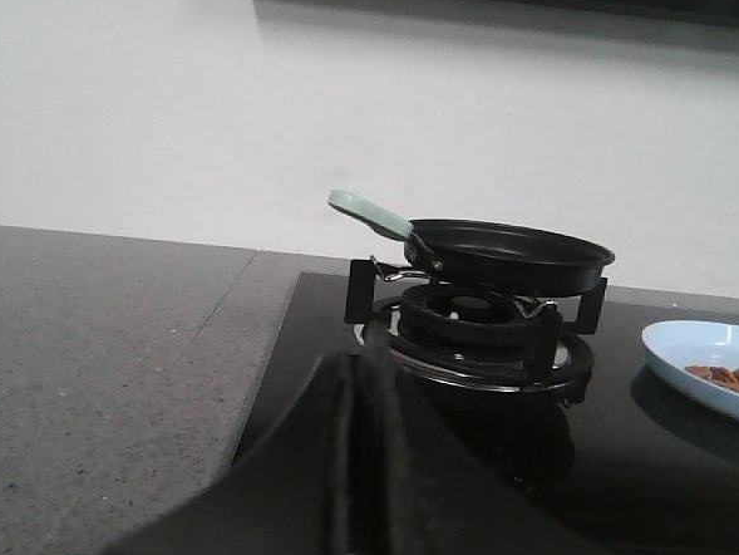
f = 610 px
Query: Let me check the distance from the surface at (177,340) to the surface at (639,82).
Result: Straight line: 57.6 cm.
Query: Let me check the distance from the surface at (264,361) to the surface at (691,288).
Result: Straight line: 58.9 cm.
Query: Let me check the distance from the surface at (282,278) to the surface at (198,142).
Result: Straight line: 19.9 cm.
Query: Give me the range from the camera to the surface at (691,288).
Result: The depth is 77.9 cm.
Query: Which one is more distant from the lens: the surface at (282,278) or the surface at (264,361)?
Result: The surface at (282,278) is further away.
